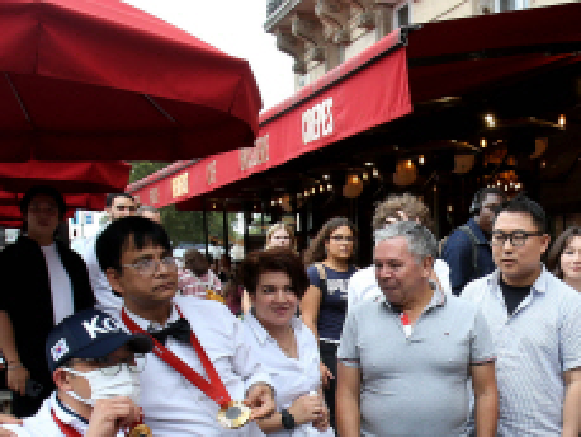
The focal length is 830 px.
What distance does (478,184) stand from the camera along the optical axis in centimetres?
1240

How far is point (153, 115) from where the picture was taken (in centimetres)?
443

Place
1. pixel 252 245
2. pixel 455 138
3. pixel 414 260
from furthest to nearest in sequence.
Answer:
pixel 252 245 → pixel 455 138 → pixel 414 260

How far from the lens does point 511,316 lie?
3.74 metres

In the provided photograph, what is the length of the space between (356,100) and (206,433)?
4.03 metres

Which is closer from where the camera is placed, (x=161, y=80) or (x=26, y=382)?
(x=161, y=80)

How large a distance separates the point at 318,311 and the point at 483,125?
5.64 metres

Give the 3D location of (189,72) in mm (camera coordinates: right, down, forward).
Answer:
(-315, -492, 3179)

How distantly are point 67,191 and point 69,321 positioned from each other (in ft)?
18.5

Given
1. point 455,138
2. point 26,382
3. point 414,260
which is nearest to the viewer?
point 414,260

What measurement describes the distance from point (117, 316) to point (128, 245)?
29 centimetres

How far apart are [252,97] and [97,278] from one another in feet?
8.63

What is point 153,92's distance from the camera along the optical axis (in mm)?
3074

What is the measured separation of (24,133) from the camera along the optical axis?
486 centimetres

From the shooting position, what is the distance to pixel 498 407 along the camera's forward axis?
3554mm

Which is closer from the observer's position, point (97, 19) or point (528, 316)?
point (97, 19)

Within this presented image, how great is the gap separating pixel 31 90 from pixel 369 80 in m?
2.72

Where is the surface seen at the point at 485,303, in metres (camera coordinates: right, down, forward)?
(0.92, 0.39, 3.83)

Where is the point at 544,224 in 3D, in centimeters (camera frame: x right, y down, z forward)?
(116, 1, 372)

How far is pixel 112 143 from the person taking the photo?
4829 mm

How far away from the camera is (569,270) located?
4673mm

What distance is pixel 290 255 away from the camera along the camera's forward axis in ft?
13.9
